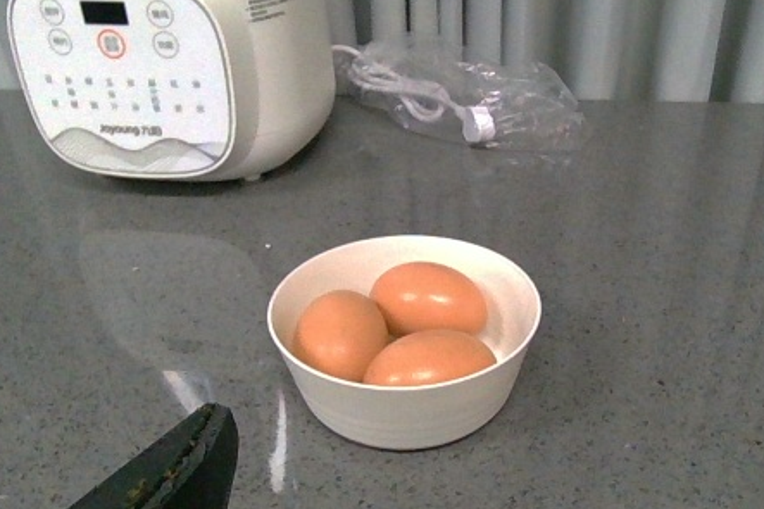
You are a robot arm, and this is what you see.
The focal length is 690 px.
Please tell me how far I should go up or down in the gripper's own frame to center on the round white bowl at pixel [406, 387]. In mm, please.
Down: 96 mm
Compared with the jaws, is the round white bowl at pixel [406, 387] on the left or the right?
Left
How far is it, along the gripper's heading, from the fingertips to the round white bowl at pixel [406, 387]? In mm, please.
Roughly 123 mm
